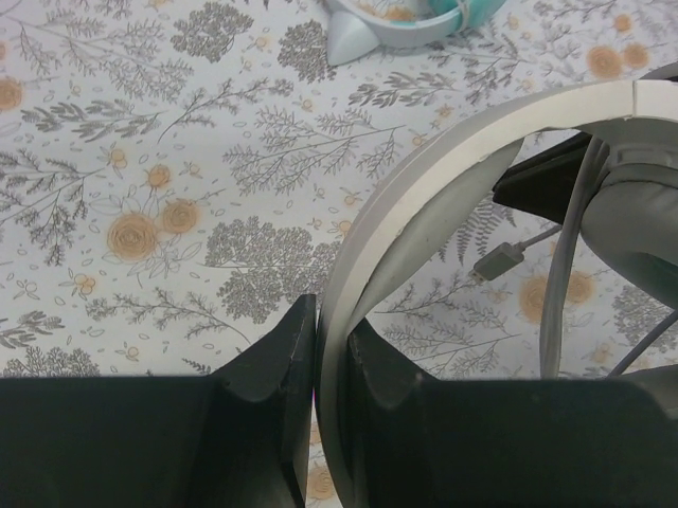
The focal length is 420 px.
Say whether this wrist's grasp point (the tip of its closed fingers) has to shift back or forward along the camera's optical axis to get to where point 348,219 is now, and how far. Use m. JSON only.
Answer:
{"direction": "forward", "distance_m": 0.221}

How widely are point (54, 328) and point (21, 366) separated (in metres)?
0.036

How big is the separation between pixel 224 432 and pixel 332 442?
8.9 centimetres

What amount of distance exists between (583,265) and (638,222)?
0.296m

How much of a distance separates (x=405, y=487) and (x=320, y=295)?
0.314 meters

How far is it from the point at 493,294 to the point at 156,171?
317 millimetres

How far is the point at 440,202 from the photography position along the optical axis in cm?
11.3

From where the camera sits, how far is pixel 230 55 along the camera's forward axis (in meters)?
0.374

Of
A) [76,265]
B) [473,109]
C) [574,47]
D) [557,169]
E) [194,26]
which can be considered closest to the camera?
[557,169]

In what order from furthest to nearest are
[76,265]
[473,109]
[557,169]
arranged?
[473,109] → [76,265] → [557,169]

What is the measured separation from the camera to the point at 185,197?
1.155 feet

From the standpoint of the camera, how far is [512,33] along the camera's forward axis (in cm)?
42.1

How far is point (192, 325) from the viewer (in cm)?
33.9

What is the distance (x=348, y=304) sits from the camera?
111 mm

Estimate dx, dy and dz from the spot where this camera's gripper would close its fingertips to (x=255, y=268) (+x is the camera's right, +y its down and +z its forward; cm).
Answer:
(-6.2, -0.9, 20.3)

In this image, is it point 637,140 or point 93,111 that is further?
point 93,111

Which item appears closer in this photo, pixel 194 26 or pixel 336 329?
pixel 336 329

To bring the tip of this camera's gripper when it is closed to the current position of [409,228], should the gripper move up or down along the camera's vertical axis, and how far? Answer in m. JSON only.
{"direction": "up", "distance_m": 0.026}

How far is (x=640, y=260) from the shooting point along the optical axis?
0.152m

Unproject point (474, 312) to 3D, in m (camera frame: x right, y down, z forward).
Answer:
(0.130, 0.050, 0.376)

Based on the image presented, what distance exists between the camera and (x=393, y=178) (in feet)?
0.374

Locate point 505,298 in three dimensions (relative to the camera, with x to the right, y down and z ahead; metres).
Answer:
(0.162, 0.038, 0.382)

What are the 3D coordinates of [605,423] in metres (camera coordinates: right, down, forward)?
(0.021, 0.013, 0.031)

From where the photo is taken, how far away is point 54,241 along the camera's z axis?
33.2 centimetres

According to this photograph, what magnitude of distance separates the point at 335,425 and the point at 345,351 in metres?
0.026

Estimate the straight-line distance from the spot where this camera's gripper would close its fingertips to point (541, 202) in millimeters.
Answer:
139

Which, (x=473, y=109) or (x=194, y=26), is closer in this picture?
(x=194, y=26)
